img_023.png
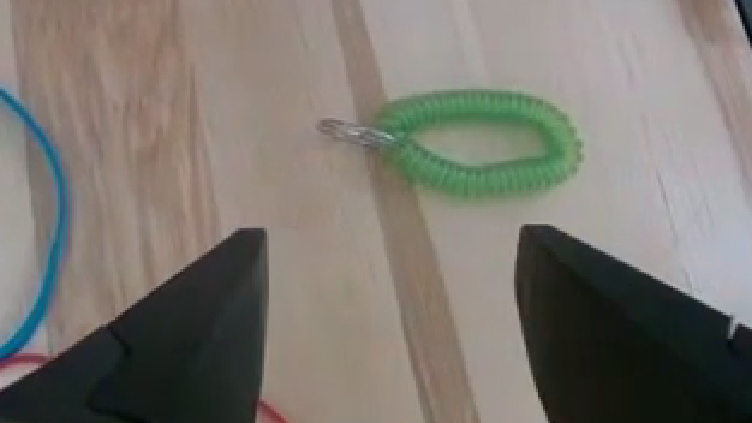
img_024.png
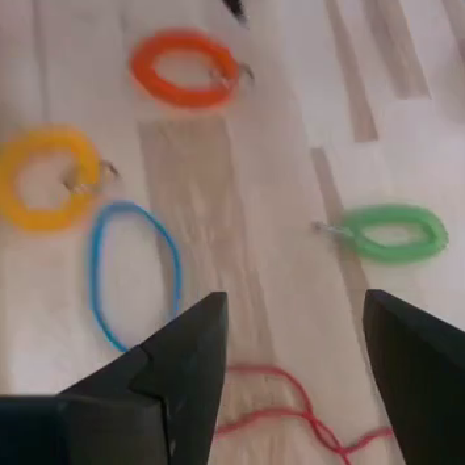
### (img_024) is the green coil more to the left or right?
right

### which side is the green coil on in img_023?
right

